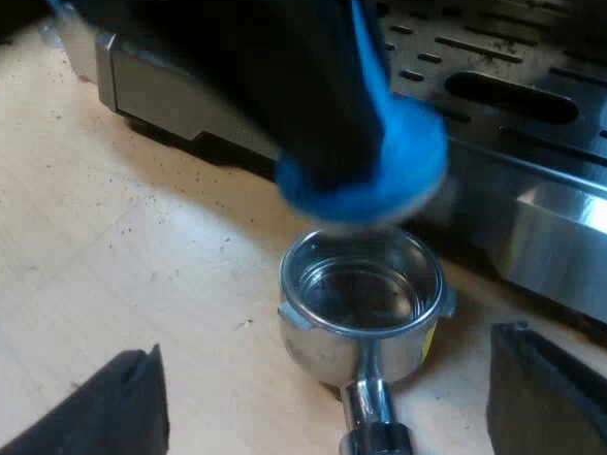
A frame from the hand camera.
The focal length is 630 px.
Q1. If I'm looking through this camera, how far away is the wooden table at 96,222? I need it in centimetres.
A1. 31.2

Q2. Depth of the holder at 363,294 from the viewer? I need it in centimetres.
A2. 24.8

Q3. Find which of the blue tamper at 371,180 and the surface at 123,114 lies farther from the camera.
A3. surface at 123,114

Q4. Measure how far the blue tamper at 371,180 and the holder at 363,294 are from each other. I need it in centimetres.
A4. 8.9

